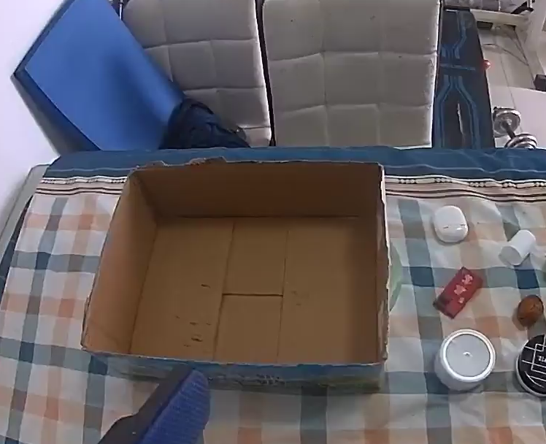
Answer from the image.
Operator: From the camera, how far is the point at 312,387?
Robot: Roughly 49.2 cm.
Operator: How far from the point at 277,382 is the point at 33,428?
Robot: It's about 36.8 cm.
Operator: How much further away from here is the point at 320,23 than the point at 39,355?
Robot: That's about 31.9 cm.
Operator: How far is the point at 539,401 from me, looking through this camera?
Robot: About 43.0 cm.
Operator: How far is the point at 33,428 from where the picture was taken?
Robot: That's 51.8 cm.
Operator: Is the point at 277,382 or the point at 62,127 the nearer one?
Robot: Looks like the point at 277,382.
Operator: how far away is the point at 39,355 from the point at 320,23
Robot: Straight line: 81.8 cm.
